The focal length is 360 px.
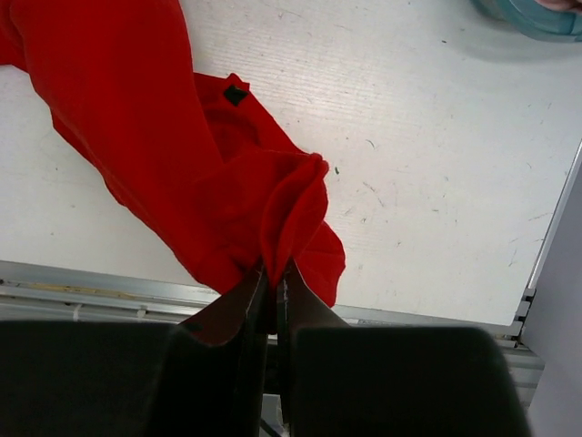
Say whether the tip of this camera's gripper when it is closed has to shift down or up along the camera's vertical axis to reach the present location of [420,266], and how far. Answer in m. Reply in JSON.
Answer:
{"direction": "down", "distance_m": 0.033}

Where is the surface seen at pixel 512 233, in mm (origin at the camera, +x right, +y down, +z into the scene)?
(263, 11, 420)

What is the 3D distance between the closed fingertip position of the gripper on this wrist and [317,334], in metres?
0.116

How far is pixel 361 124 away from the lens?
0.366 metres

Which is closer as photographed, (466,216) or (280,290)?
(280,290)

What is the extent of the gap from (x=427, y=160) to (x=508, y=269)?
178 millimetres

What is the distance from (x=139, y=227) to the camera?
368mm

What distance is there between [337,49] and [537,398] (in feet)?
1.656

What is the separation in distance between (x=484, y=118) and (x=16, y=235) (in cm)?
50.1

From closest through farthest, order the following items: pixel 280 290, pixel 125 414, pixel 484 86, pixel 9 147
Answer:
pixel 125 414 < pixel 280 290 < pixel 9 147 < pixel 484 86

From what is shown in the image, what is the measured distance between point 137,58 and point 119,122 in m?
0.057

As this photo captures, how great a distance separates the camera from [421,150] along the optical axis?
14.99 inches

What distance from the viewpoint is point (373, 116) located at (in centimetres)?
36.6

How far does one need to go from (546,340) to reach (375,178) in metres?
0.320

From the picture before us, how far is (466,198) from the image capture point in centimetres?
40.1

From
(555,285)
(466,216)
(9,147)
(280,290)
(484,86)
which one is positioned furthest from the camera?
(555,285)

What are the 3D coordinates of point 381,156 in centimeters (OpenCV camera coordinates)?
(9.6, -7.2, 37.7)

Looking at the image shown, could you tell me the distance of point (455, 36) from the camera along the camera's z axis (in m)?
0.354

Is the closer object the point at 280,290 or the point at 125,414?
the point at 125,414

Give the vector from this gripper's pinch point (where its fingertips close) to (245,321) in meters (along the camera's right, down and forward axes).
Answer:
(-0.004, 0.006, -0.068)

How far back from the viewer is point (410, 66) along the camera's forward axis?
1.168 feet

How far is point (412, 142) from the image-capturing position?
1.238ft

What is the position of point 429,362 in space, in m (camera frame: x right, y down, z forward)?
(0.013, 0.013, 0.032)

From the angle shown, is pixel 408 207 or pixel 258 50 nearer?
pixel 258 50

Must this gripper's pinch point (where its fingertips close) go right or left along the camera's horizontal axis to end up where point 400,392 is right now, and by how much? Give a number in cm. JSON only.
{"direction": "right", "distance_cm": 1.6}

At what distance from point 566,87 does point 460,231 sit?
18.8 centimetres

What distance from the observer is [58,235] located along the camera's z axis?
36.1cm
